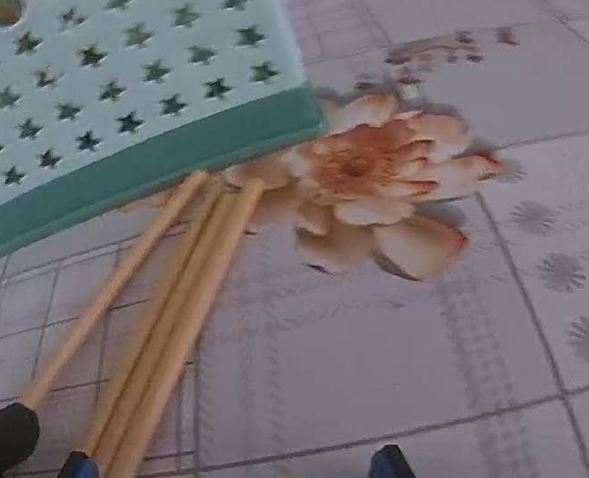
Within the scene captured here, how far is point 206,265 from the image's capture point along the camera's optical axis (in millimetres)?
182

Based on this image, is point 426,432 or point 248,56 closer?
point 426,432

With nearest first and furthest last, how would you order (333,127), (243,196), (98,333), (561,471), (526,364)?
(561,471) < (526,364) < (98,333) < (243,196) < (333,127)

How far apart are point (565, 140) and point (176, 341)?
158 millimetres

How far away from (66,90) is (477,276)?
157mm

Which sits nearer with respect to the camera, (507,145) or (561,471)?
(561,471)

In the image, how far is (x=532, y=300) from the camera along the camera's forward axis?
0.14m

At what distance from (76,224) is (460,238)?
15.8 centimetres

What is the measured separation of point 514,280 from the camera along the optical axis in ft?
0.49

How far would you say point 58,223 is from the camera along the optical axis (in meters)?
0.22

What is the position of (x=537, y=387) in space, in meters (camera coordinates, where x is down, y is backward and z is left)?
(0.035, -0.126, -0.063)

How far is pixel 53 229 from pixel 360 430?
16.3cm

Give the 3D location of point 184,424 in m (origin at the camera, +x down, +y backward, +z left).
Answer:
(0.051, -0.144, 0.031)

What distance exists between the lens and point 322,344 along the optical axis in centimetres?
15.2

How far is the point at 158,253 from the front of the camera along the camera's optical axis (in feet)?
0.65

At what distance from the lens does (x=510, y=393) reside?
127 millimetres

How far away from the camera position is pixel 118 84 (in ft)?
0.63

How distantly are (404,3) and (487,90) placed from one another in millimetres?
111

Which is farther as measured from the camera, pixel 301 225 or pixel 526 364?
pixel 301 225

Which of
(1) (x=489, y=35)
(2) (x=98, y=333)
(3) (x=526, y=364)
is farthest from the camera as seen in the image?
(1) (x=489, y=35)

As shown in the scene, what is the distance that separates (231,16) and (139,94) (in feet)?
0.15

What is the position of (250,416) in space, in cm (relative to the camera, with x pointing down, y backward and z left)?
(4.7, -14.0, 1.1)

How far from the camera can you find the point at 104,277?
0.20 meters
